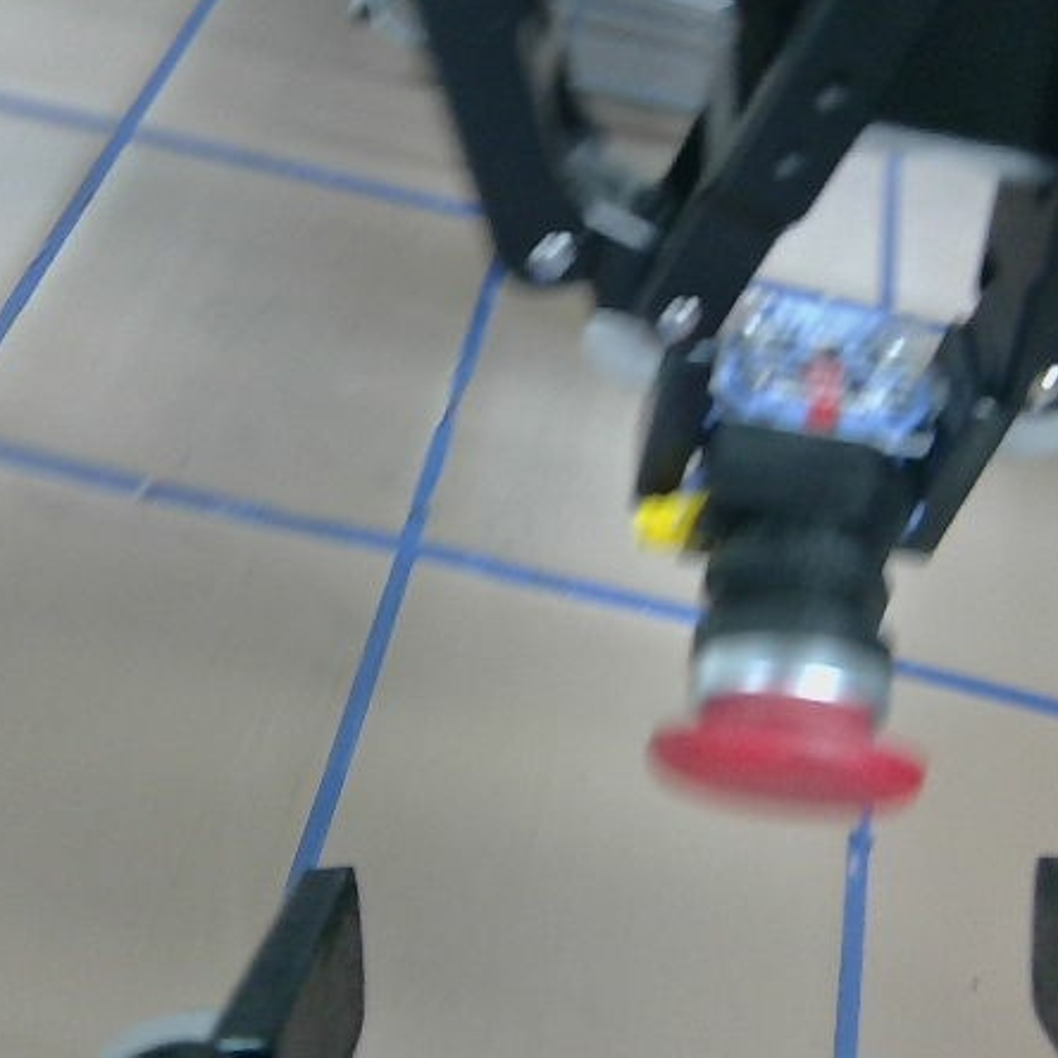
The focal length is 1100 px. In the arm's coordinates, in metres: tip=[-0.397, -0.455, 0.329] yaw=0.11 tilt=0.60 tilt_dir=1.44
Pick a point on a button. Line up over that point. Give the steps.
Button: pixel (792, 677)
Where the gripper would land: (507, 996)
Error right in the picture ≈ 0.021 m
Error up in the picture ≈ 0.034 m
Picture right, in the arm's axes = (cos(yaw), sin(yaw)) = (cos(0.11), sin(0.11)) = (0.994, 0.110)
Picture up, in the arm's axes = (-sin(yaw), cos(yaw)) = (-0.110, 0.994)
Move = error right × picture right + error up × picture up = 0.021 × (0.994, 0.110) + 0.034 × (-0.110, 0.994) = (0.017, 0.036) m
Target = tip + move = (-0.397, -0.455) + (0.017, 0.036) = (-0.380, -0.419) m
Length of the move = √(0.017² + 0.036²) = 0.040 m
Lined up already (within 0.02 m)? 0.040 ≥ 0.02, so no
